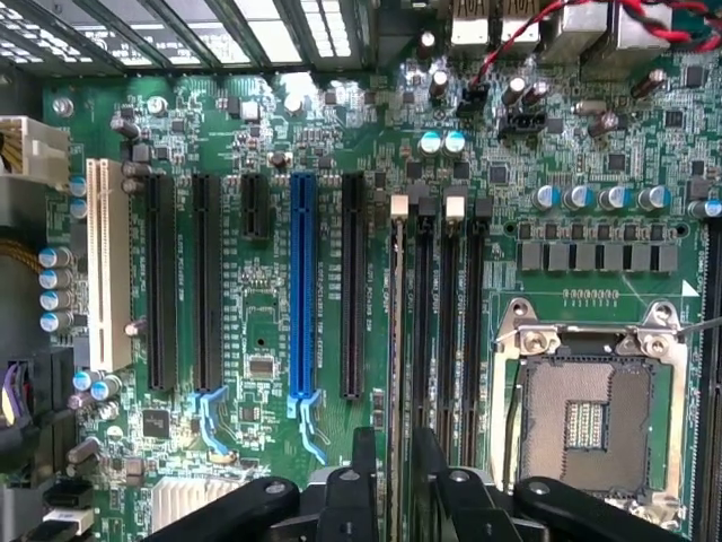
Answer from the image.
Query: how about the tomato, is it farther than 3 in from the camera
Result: This image doesn't seem to have a tomato in it.
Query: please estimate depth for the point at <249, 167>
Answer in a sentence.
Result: The distance from the camera to the point at <249, 167> comes out to 7.3 in.
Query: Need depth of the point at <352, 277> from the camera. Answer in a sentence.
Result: The point at <352, 277> sits 7.1 in from the camera.
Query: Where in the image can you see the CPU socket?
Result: <589, 412>
